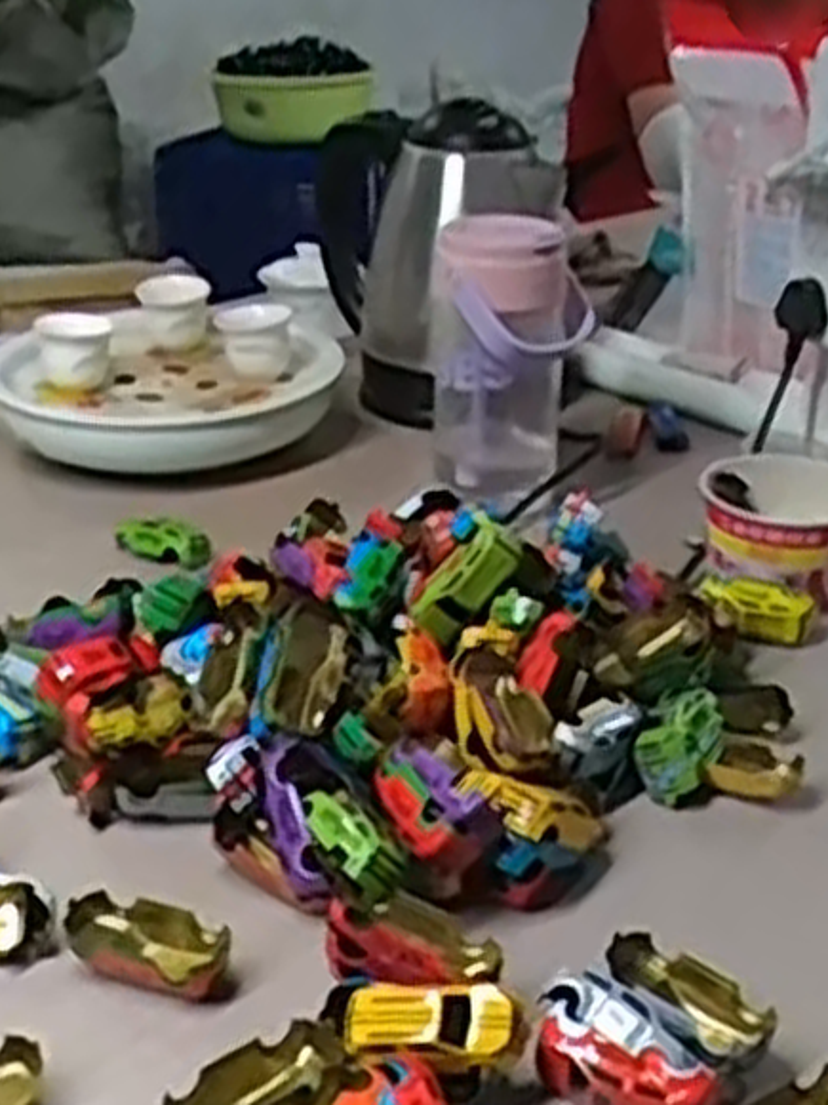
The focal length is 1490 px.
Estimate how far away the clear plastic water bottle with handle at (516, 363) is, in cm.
92.5
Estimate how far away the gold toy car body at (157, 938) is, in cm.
57.8
